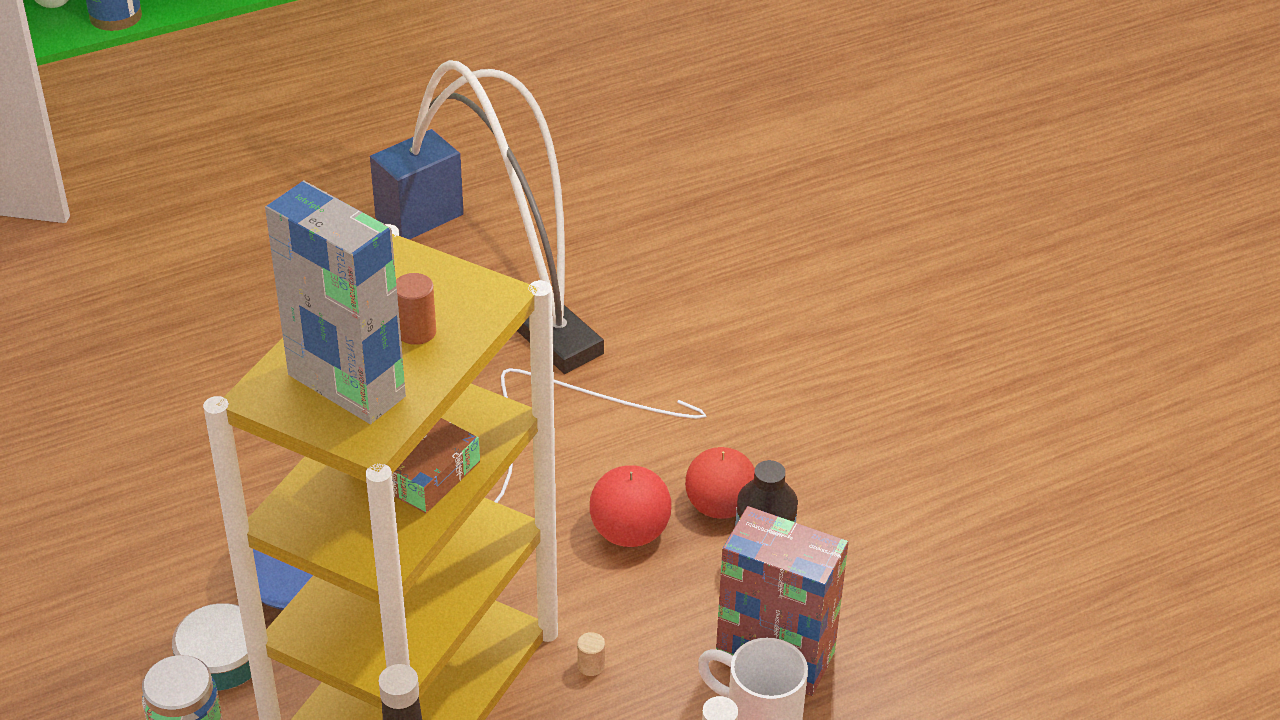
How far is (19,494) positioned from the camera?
7.048ft

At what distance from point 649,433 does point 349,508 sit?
0.559m

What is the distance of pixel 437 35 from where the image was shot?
276.6 cm

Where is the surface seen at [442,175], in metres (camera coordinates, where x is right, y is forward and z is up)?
(-0.230, 2.429, 0.215)

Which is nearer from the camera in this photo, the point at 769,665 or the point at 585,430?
the point at 769,665

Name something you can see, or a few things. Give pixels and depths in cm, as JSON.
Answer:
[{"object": "mug", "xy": [761, 676], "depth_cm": 195.4}, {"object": "box", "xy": [782, 588], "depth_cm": 189.2}]

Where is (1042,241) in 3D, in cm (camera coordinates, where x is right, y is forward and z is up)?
(47.8, 247.2, 14.1)

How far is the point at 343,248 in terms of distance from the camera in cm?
148.8

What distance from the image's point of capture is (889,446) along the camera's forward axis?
2.218 m

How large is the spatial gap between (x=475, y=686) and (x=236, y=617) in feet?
0.790

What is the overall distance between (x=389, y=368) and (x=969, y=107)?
1285 mm

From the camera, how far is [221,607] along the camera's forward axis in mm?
1997

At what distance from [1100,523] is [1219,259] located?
472 millimetres

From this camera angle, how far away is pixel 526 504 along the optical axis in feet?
7.050

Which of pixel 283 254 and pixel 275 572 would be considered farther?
pixel 275 572

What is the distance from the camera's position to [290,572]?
6.795 ft

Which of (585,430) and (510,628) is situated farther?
(585,430)

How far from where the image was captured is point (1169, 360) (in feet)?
7.624
